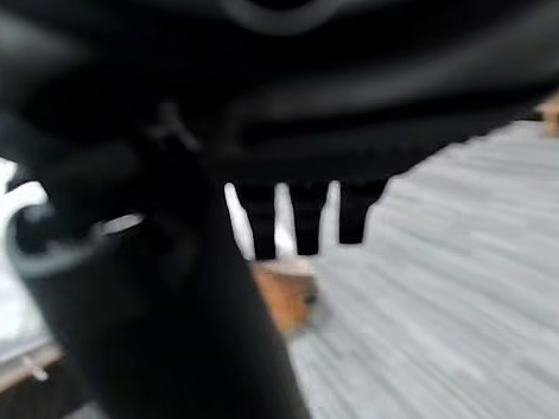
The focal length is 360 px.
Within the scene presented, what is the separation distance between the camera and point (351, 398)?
0.75 meters

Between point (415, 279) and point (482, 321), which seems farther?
point (415, 279)

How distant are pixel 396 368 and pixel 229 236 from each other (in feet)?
2.73

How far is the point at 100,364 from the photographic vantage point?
0.212 ft

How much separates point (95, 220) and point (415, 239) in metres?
1.20

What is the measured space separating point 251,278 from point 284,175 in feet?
0.07

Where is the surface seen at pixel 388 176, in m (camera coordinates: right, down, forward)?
(0.023, -0.007, 0.075)

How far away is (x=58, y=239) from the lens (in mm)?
63

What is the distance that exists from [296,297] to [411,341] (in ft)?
1.11

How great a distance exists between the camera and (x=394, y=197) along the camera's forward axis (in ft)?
4.80

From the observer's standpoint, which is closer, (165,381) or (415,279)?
(165,381)

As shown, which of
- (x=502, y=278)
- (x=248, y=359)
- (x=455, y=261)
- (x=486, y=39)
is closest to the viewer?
(x=486, y=39)

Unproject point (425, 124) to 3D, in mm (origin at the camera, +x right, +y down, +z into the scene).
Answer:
(24, -14, 58)

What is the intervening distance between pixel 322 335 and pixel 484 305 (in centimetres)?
42.3

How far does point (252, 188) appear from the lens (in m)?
0.09

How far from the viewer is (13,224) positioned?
0.210 feet

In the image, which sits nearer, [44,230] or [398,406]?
[44,230]

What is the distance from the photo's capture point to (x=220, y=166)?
0.218ft

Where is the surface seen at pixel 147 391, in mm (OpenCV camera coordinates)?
(-24, 33, 65)

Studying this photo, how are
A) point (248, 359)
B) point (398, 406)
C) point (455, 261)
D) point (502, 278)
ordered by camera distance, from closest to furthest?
point (248, 359)
point (398, 406)
point (502, 278)
point (455, 261)

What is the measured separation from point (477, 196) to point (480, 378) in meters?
0.73

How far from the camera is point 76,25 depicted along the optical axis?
49 mm

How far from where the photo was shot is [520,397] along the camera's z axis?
60.1 cm
